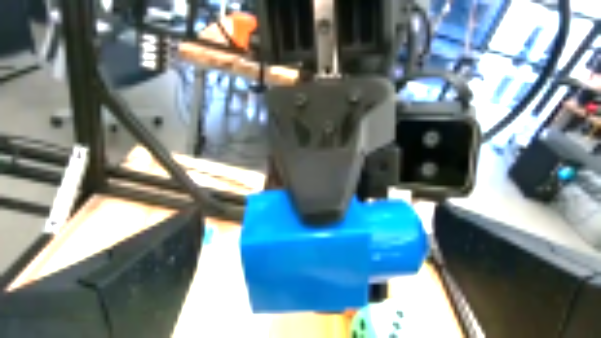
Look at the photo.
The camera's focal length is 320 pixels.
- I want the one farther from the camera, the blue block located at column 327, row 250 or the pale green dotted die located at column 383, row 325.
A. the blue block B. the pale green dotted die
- B. the pale green dotted die
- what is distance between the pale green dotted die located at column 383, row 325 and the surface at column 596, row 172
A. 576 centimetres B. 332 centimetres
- B. 332 centimetres
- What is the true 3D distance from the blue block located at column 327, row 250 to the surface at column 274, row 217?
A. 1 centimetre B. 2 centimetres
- B. 2 centimetres
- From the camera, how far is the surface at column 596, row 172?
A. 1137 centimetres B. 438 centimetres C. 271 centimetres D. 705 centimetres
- C. 271 centimetres
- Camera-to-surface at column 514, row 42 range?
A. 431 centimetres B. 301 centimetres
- A. 431 centimetres
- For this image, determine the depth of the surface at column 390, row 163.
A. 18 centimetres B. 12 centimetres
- A. 18 centimetres
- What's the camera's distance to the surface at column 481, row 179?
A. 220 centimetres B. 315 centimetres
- B. 315 centimetres
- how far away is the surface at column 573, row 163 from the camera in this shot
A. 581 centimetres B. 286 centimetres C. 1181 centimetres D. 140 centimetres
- B. 286 centimetres
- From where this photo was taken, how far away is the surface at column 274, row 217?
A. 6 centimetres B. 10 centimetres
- B. 10 centimetres
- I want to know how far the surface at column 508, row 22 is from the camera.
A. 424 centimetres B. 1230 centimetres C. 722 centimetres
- A. 424 centimetres
